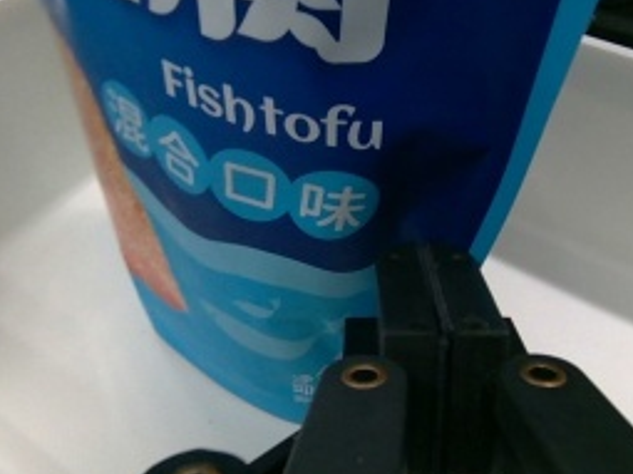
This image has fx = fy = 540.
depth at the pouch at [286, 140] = 4 in
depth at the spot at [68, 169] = 9 in
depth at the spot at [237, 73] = 4 in
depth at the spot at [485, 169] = 4 in
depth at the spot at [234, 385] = 7 in
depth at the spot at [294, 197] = 4 in
